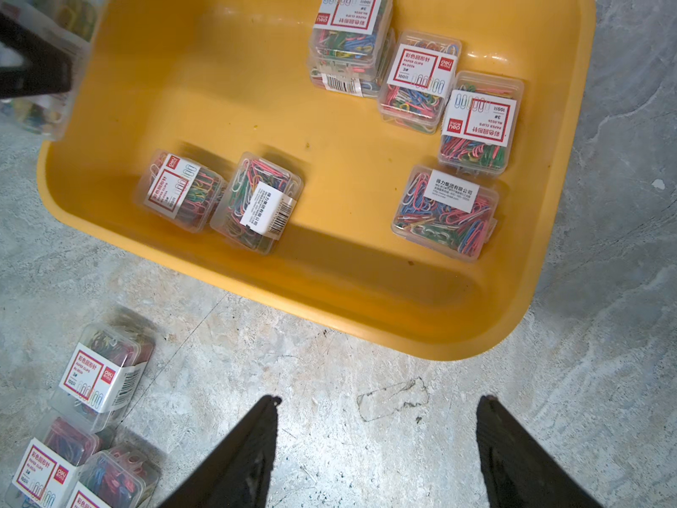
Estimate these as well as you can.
How far must the end effector move forward until its tips are level with the yellow plastic tray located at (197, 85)? -> around 25.8 centimeters
what correction lines the end effector up with the yellow plastic tray? horizontal and vertical -> 17.6 centimeters left, 9.9 centimeters up
